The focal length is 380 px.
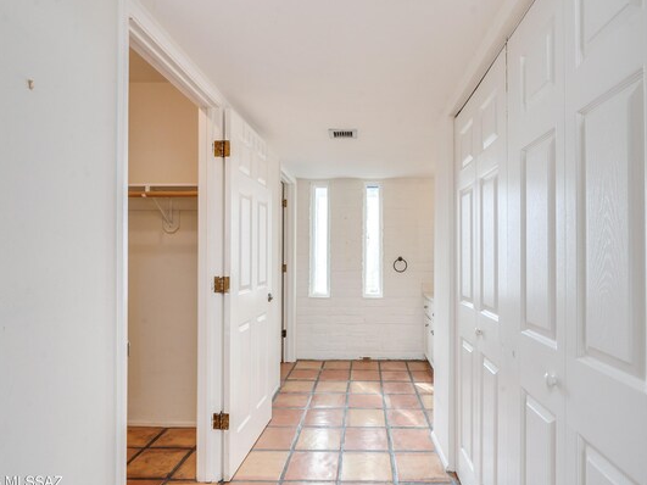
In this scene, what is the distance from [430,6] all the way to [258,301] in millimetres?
2101

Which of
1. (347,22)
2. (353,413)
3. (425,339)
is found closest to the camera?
(347,22)

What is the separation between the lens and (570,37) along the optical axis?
999mm

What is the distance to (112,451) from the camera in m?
1.29

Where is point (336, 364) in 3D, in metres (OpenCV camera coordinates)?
(0.17, 1.47, 4.56)

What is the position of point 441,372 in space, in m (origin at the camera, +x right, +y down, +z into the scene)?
(0.78, 0.85, 2.46)

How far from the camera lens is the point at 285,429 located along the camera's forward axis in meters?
2.88

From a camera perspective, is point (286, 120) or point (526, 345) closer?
point (526, 345)

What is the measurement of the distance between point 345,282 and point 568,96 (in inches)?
155

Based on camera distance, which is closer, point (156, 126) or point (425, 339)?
point (156, 126)

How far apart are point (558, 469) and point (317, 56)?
1836 millimetres

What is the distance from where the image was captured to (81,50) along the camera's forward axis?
1177mm

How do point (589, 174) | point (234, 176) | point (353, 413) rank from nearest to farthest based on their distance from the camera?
point (589, 174)
point (234, 176)
point (353, 413)

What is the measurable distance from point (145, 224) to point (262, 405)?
62.5 inches

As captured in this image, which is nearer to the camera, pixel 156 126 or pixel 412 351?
pixel 156 126

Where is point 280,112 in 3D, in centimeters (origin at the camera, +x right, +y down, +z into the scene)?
(-28, -86, 257)

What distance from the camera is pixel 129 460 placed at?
2.47m

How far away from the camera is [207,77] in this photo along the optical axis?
206 centimetres

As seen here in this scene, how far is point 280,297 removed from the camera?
4.42 metres

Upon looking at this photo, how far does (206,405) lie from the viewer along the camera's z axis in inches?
86.9

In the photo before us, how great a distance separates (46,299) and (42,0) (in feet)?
2.54

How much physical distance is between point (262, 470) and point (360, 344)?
2579 mm

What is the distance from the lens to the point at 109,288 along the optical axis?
130 centimetres
